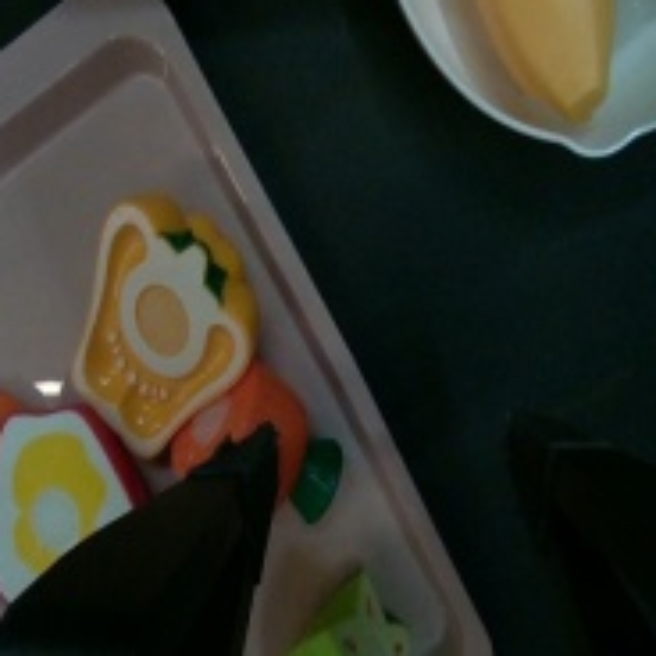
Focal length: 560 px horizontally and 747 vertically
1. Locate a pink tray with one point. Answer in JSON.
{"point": [287, 297]}
